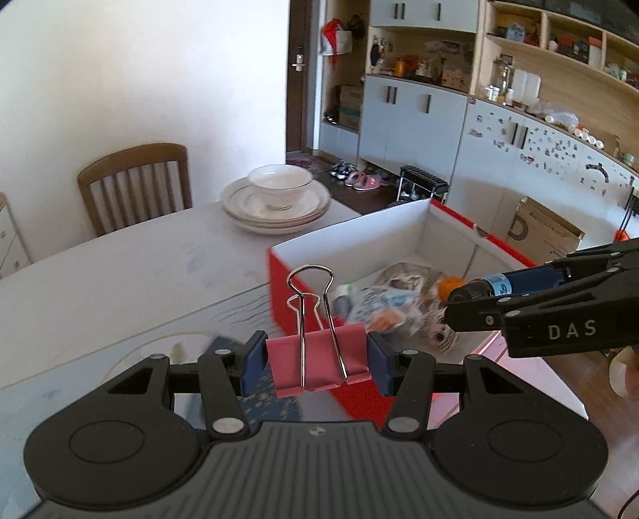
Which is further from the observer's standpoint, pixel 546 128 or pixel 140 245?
pixel 546 128

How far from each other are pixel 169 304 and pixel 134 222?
89.5cm

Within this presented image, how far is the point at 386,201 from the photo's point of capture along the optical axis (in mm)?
2354

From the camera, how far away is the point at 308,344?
0.138 meters

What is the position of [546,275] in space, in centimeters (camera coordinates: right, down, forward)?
(15.8, 0.6, 16.1)

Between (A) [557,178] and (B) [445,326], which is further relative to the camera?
(A) [557,178]

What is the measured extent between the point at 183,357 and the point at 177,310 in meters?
0.082

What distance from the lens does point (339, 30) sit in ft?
7.344

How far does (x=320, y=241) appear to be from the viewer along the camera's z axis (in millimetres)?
348

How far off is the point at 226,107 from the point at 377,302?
111.2 centimetres

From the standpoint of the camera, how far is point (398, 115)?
6.788ft

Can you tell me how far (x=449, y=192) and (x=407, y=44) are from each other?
1.416 meters

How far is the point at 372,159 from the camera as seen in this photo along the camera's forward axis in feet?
8.269

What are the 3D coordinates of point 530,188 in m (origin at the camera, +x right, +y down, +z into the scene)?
(1.284, -0.470, 1.415)

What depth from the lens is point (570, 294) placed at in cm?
9.1

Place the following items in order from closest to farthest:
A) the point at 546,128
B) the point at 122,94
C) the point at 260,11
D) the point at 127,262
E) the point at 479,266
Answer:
the point at 479,266 → the point at 127,262 → the point at 122,94 → the point at 260,11 → the point at 546,128

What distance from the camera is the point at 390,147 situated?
2276 millimetres

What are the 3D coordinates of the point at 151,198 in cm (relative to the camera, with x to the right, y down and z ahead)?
(-65.9, -27.0, 103.8)

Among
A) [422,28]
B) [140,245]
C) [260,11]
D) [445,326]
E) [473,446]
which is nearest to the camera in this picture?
[473,446]

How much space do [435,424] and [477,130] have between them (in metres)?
1.913

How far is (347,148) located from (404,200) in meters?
0.897

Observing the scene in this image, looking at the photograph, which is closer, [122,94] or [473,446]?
[473,446]

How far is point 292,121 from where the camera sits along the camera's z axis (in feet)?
9.641
